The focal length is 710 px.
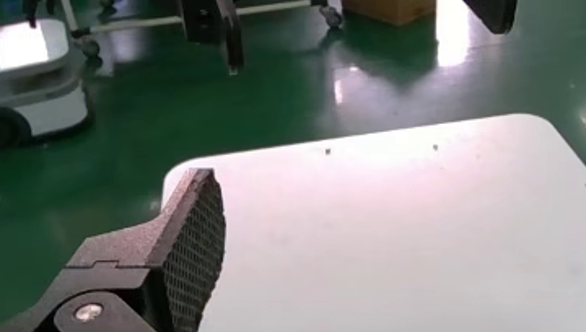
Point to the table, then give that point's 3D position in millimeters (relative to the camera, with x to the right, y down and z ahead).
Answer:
(424, 292), at (132, 126, 701)

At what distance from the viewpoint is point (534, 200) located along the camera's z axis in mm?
794

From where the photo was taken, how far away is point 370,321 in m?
0.679

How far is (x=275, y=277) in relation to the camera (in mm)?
747

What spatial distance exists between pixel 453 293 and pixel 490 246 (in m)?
0.082

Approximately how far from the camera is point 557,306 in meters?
0.657

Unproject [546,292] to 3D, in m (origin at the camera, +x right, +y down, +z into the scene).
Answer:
(0.250, 0.125, 0.676)

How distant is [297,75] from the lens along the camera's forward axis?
2.269 metres

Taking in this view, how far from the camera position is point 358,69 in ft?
7.378

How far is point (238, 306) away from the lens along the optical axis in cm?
71.9

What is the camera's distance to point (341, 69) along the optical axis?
7.423ft

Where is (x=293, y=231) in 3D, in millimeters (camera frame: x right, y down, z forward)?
(4, 73, 803)

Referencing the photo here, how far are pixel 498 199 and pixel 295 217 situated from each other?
9.28 inches
